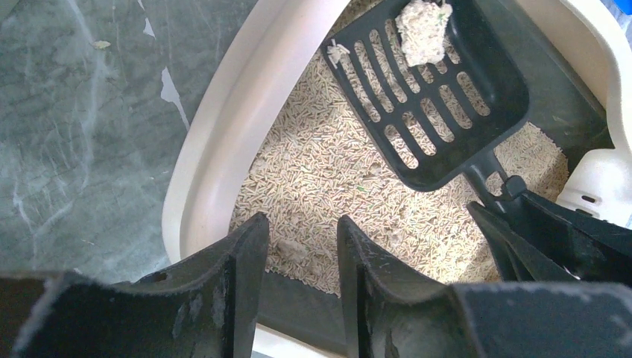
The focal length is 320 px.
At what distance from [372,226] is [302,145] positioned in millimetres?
91

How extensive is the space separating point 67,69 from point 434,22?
0.22m

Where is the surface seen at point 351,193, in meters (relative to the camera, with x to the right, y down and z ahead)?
(0.028, 0.010, 0.251)

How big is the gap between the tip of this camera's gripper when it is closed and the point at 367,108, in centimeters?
10.0

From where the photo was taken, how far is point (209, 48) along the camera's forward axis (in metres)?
0.21

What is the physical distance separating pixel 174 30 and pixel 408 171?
0.17 m

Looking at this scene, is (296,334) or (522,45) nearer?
(296,334)

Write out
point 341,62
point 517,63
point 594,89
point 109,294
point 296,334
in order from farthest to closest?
point 517,63 > point 594,89 > point 341,62 > point 296,334 > point 109,294

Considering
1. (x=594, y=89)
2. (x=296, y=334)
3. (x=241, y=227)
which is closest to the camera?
(x=241, y=227)

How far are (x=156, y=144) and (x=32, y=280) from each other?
196 mm

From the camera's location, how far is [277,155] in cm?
22.1

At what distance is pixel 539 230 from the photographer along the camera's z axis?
209 millimetres

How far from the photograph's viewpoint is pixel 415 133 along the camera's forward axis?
0.728ft

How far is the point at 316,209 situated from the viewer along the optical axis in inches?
9.62

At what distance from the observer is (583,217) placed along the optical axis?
18.5cm

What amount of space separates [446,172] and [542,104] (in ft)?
0.47

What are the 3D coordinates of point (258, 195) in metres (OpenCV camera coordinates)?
(-0.039, 0.010, 0.222)

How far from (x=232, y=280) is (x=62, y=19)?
0.20 m

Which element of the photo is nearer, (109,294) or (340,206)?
(109,294)

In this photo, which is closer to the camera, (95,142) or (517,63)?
(95,142)

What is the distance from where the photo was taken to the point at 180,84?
0.21 m

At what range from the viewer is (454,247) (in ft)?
1.00

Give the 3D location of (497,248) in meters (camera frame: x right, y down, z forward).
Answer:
(0.126, 0.047, 0.220)

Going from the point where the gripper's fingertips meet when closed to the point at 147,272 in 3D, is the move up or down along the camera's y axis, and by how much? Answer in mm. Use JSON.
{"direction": "down", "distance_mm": 48}

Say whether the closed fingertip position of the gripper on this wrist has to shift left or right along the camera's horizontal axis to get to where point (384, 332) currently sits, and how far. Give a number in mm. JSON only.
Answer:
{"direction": "right", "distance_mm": 18}

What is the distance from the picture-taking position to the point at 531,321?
0.03 meters

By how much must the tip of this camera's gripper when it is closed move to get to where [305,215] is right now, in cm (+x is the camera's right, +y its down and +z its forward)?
(-0.1, 0.8, 9.2)
